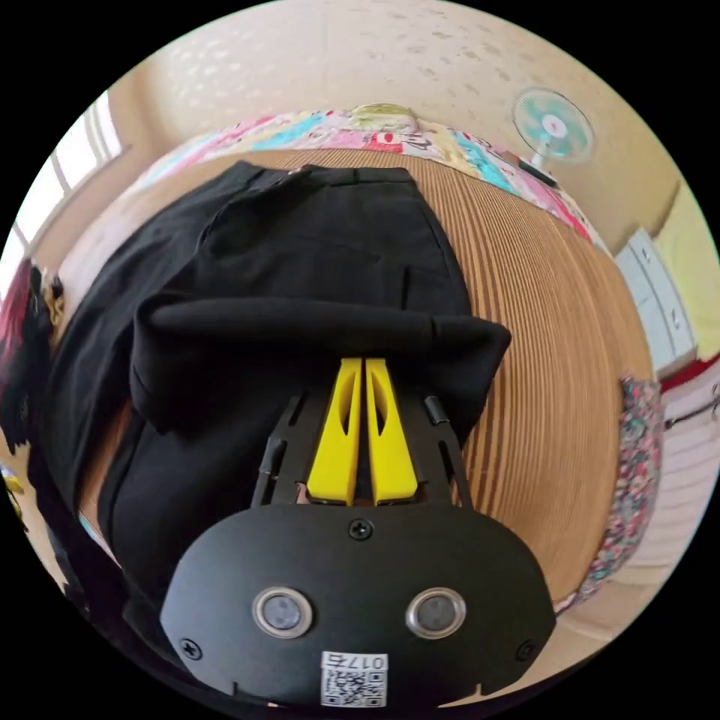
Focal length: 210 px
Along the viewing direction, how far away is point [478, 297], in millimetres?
199
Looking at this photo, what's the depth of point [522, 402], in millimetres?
165
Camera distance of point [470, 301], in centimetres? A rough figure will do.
19
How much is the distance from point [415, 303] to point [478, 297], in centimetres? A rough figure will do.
8
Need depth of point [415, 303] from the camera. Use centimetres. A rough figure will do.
19
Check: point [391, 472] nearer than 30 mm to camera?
no
